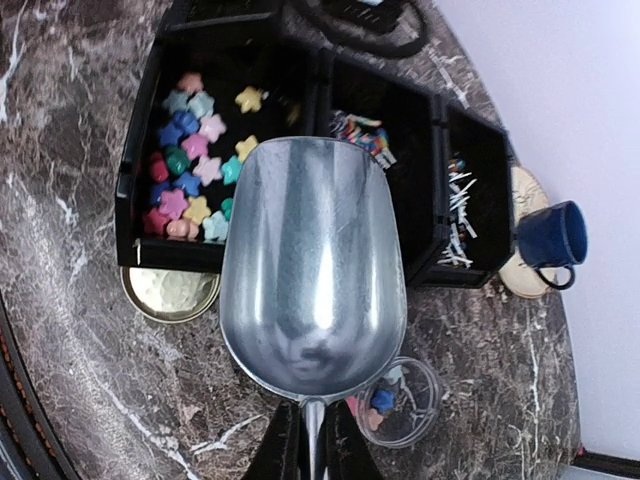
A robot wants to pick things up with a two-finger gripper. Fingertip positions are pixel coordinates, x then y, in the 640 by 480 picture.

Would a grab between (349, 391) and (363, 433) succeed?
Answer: No

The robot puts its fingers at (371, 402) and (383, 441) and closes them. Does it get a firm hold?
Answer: No

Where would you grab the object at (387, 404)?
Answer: [[358, 395], [398, 403]]

